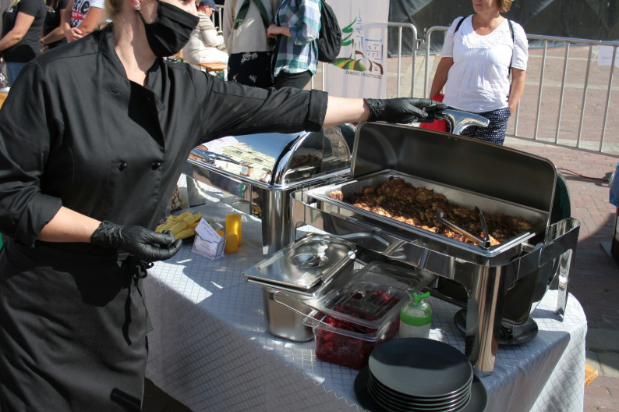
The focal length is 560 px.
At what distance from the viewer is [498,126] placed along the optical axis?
13.2ft

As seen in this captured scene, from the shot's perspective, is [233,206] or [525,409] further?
[233,206]

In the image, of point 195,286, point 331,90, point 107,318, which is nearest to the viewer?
point 107,318

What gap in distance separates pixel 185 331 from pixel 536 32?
13868 mm

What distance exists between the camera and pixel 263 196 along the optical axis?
222 cm

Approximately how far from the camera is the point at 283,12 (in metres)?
4.87

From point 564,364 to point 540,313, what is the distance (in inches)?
7.1

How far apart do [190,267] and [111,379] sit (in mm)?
690

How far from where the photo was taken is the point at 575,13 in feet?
44.9

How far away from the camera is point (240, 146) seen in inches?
105

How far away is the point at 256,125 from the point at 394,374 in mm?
907

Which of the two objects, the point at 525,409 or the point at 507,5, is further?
the point at 507,5

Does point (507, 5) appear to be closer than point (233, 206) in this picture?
No

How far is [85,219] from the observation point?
4.87 feet

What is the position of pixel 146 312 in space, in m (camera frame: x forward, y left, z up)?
(1.82, 0.53, -0.34)

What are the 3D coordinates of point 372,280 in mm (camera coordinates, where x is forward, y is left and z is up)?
(1965, -221, -262)

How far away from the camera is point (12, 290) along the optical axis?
158 centimetres

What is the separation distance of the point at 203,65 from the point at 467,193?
15.4 ft

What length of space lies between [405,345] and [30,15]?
4.96 metres

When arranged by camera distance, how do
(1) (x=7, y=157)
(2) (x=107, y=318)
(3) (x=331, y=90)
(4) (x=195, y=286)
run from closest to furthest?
1. (1) (x=7, y=157)
2. (2) (x=107, y=318)
3. (4) (x=195, y=286)
4. (3) (x=331, y=90)

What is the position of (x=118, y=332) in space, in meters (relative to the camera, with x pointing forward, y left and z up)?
(1.69, 0.58, -0.38)

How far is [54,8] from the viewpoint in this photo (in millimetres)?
5920

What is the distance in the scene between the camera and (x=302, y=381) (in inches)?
67.1
